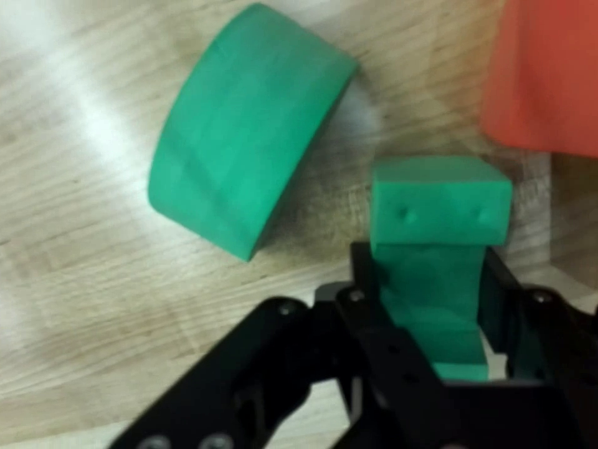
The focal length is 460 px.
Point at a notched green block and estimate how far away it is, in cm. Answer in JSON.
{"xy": [441, 194], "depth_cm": 13.0}
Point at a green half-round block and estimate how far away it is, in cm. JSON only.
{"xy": [263, 88], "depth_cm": 12.0}
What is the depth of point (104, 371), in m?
0.20
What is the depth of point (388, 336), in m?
0.10
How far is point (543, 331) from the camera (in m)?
0.10
